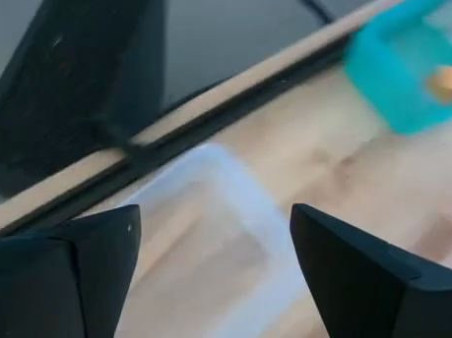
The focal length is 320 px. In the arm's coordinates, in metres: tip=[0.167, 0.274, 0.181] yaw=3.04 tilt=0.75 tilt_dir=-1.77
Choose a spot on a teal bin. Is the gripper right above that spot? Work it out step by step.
Teal bin: at (400, 47)
Going straight down, the gripper lands at: (181, 268)
Offset right in the image ≈ 0.269 m
Offset up in the image ≈ 0.263 m
Image right, in the arm's axes = (cos(yaw), sin(yaw)) = (cos(3.04), sin(3.04)) = (-0.995, 0.101)
Image up, in the arm's axes = (-sin(yaw), cos(yaw)) = (-0.101, -0.995)
Move = offset right * image right + offset up * image up = 0.269 * (-0.995, 0.101) + 0.263 * (-0.101, -0.995) = (-0.294, -0.235) m
New position = tip + move = (0.167, 0.274) + (-0.294, -0.235) = (-0.127, 0.039) m
Length of the move = sqrt((-0.294)^2 + (-0.235)^2) = 0.376 m
Lined up (within 0.02 m)? 0.376 >= 0.02, so no
